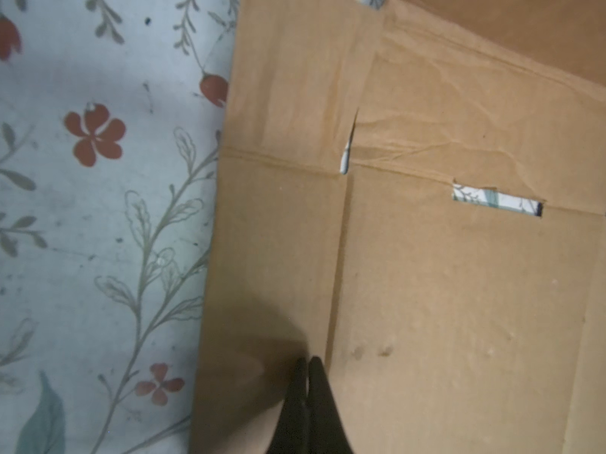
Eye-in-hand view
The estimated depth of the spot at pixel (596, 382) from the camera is 5.3 in.
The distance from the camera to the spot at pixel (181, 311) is 3.6 in.
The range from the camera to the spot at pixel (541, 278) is 4.8 in.
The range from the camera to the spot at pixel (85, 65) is 3.1 in.
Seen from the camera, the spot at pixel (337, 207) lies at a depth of 3.9 in.
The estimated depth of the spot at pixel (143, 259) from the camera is 3.4 in.
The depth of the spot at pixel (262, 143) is 3.6 in.
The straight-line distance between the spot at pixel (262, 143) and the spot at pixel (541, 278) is 5.7 in.
